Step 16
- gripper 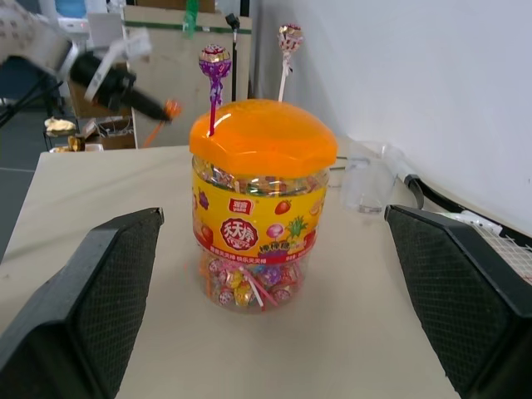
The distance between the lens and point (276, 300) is 346mm.
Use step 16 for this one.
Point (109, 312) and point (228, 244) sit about 239mm from each other.
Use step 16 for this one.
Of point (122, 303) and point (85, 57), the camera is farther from point (85, 57).
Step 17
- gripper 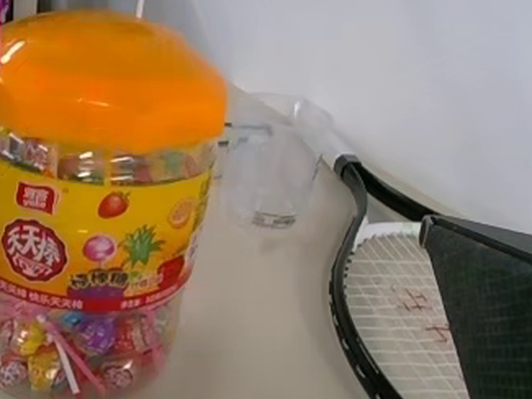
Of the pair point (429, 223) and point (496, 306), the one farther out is point (429, 223).
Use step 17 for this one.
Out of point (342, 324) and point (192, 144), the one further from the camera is point (342, 324).
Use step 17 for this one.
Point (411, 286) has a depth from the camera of 512mm.
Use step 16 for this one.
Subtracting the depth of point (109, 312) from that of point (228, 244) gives 238mm.
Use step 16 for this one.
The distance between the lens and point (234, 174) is 268mm.
